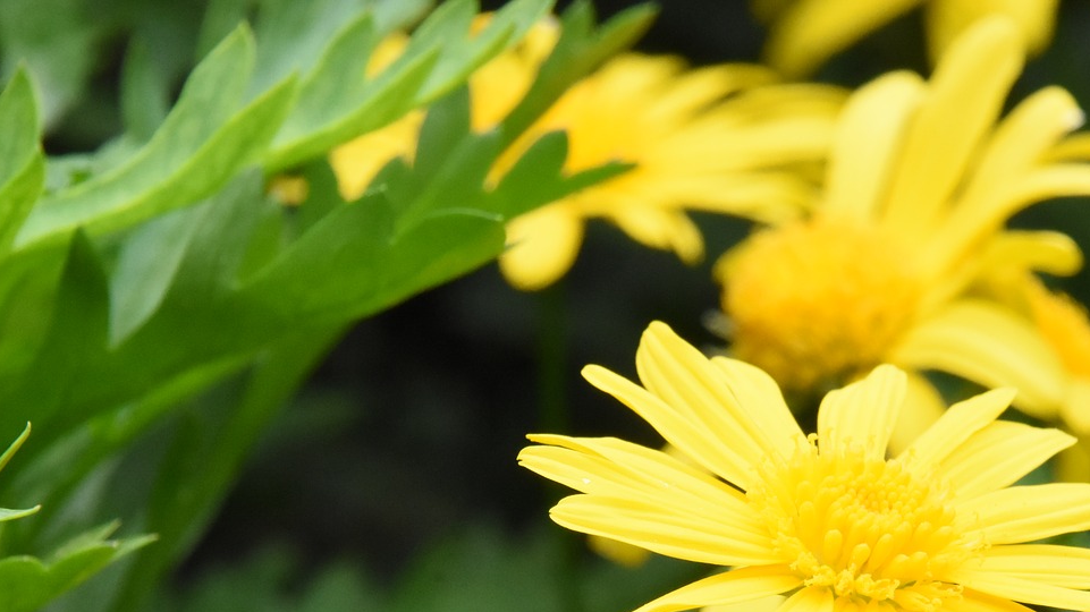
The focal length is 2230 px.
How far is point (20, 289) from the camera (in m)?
0.200
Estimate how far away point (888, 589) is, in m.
0.179
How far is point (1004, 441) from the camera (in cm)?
19.2
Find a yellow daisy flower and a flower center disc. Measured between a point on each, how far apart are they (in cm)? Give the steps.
Yellow daisy flower: pixel (860, 549), depth ≈ 18.0 cm
Flower center disc: pixel (863, 526), depth ≈ 18.3 cm
Offset in the image plane ≈ 0.2 cm
Depth offset = 18.3 − 18.0 = 0.3 cm
Total distance = √(offset in the image plane² + depth offset²) = √(0.2² + 0.3²) = 0.4 cm
